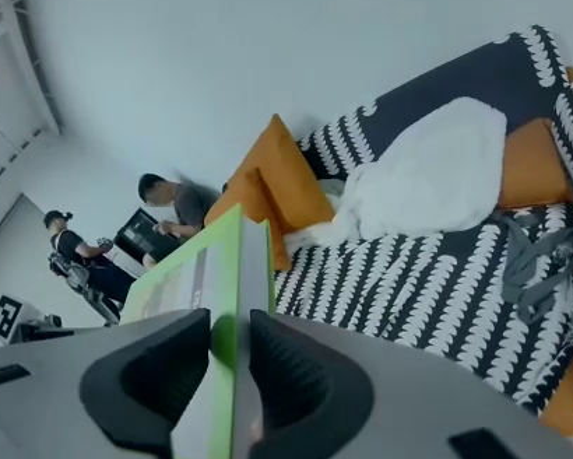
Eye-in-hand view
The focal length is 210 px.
3D dist the spot at pixel x=330, y=174 to the spot at pixel x=70, y=178 (centimetres): 331
the spot at pixel x=396, y=178 to the spot at pixel x=245, y=14 straight line (centimetres): 67
direct distance the spot at pixel x=403, y=297–the spot at pixel x=217, y=44 (centimetres): 95
distance camera to the spot at pixel x=403, y=297 (centimetres): 48
